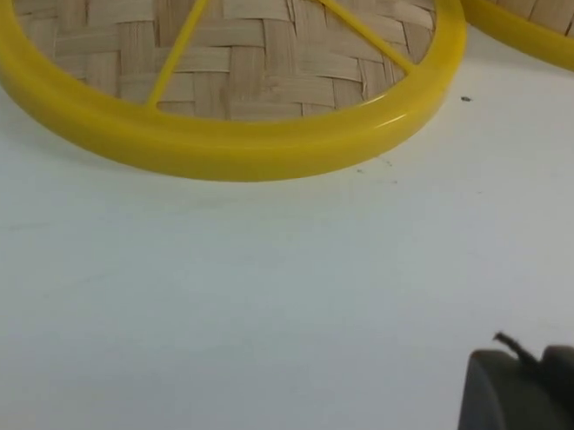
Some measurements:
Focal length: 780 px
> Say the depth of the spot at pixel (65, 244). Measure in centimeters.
~27.9 cm
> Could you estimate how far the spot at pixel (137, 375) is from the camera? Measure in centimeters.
~24.7 cm
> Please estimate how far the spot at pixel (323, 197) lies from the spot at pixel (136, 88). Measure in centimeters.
~8.7 cm
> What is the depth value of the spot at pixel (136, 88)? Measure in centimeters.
~31.4 cm
